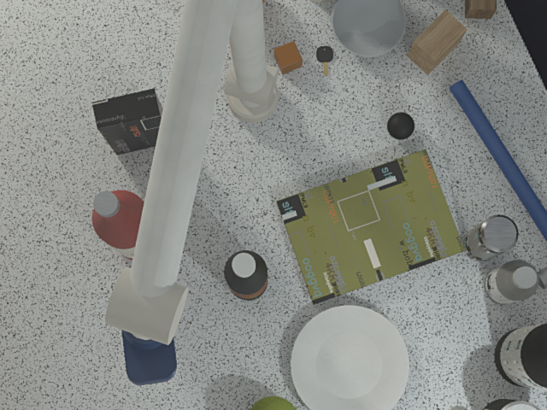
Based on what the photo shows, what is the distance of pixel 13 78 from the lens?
1510 mm

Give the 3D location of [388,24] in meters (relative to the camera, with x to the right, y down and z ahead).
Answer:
(0.182, -0.287, 1.520)

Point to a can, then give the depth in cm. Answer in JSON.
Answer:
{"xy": [491, 238], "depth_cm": 133.2}

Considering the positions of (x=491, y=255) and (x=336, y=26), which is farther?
(x=336, y=26)

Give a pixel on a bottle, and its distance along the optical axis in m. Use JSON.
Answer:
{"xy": [511, 282], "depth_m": 1.340}

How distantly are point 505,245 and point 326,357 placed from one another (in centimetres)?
31.5

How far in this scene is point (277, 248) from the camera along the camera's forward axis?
4.804 ft

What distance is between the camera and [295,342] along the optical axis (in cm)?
142.2

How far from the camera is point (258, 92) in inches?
54.47

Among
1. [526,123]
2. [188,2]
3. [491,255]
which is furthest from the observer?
[526,123]

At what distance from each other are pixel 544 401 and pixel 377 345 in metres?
0.262

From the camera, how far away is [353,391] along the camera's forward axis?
1424 mm

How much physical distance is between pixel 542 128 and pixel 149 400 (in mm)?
733

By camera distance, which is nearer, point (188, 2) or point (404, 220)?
point (188, 2)

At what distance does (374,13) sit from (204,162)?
36.1 centimetres

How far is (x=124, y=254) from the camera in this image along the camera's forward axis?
137.7 centimetres

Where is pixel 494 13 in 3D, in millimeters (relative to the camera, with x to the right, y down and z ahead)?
(346, -300, 1500)

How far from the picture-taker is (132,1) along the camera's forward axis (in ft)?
5.025

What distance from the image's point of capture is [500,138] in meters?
1.474
